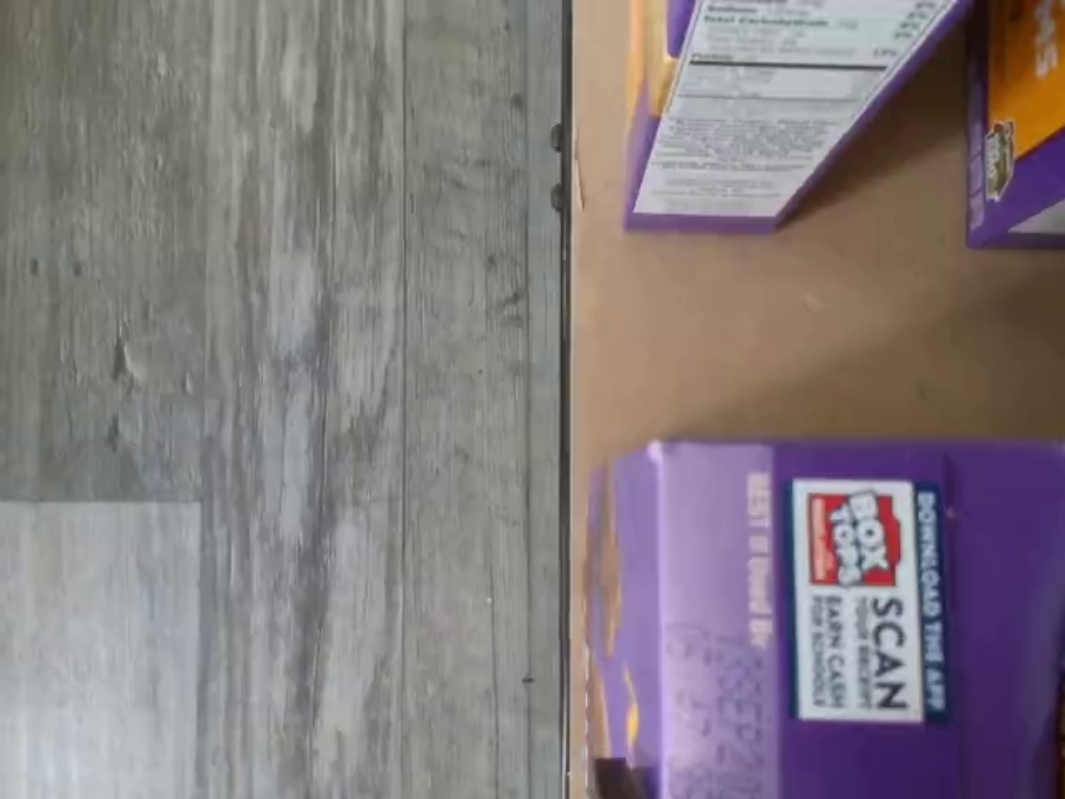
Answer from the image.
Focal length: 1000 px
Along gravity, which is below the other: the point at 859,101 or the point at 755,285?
point at 755,285

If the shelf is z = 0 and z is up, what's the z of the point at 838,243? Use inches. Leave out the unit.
0

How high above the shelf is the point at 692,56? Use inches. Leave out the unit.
5

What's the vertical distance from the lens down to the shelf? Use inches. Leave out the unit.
12

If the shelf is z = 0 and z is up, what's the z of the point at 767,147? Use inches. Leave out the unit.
3

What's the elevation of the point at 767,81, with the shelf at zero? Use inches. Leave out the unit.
5

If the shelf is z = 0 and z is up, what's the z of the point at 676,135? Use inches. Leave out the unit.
4

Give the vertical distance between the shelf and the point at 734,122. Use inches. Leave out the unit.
4

